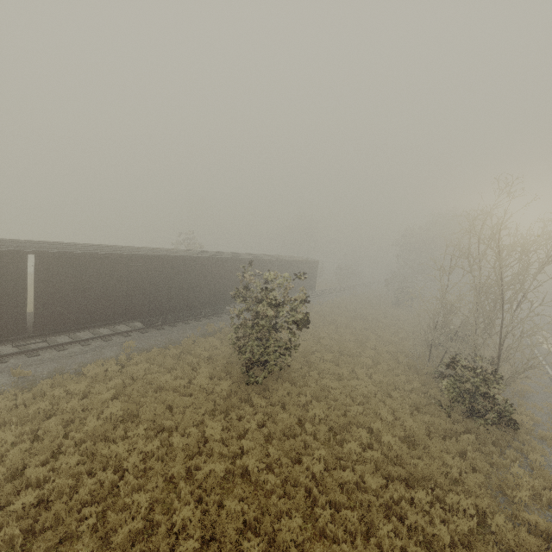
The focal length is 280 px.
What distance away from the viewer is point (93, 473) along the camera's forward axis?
7609 mm

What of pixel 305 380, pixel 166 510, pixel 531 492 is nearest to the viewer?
pixel 166 510

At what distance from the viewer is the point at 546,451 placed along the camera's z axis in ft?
34.0

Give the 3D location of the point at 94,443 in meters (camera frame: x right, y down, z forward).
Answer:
(-5.61, 5.19, 8.53)

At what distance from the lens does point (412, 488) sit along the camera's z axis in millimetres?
8398

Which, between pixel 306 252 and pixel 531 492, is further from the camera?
pixel 306 252

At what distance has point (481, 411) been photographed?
11680 millimetres

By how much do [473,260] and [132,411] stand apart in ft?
54.0

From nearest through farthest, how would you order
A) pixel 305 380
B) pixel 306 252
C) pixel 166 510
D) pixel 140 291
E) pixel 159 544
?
pixel 159 544 → pixel 166 510 → pixel 305 380 → pixel 140 291 → pixel 306 252

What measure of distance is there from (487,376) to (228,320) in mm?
16094

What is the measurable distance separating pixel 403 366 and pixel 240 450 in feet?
38.7

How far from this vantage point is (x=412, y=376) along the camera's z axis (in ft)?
50.9

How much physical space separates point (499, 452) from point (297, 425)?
24.5 feet

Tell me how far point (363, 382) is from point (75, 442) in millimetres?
11855

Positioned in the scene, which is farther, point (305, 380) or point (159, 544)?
point (305, 380)

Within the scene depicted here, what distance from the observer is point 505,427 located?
450 inches

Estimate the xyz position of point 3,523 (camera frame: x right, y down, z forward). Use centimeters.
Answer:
(-595, 540, 603)

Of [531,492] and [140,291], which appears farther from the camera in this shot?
[140,291]

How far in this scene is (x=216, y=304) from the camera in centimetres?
2030

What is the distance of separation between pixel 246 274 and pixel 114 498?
8.78m

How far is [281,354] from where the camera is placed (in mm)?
12195

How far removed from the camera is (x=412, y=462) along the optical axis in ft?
30.3
